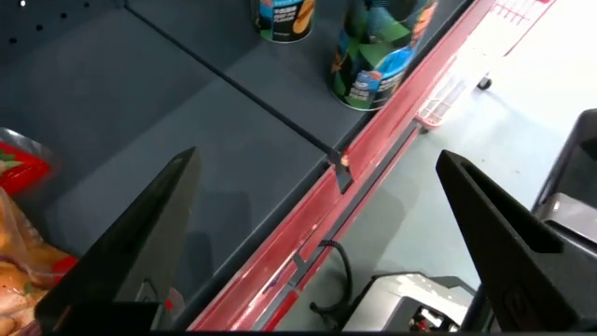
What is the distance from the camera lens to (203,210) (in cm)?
24.0

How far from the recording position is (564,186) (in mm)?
429

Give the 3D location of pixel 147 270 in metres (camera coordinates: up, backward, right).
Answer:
(-0.025, -0.082, -0.040)

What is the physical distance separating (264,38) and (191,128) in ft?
0.442

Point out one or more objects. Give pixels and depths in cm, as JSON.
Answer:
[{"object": "pale floor", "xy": [522, 111], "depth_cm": 165.7}]

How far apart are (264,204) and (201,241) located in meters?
0.054

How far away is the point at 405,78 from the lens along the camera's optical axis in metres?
0.323

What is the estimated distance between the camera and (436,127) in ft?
4.895

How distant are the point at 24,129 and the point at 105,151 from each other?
0.240ft

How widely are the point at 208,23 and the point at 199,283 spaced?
0.899 ft

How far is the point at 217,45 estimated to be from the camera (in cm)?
32.5

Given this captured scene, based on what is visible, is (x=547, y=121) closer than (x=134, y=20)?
No

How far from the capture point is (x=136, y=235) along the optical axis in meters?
0.085

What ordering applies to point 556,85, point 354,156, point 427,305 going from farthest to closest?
point 556,85, point 427,305, point 354,156

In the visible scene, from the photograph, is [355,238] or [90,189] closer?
[90,189]

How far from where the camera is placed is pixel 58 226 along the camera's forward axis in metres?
0.226

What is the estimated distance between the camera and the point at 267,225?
239 millimetres

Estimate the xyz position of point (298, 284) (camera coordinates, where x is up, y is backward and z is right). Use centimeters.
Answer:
(-35.1, -100.1, 0.4)
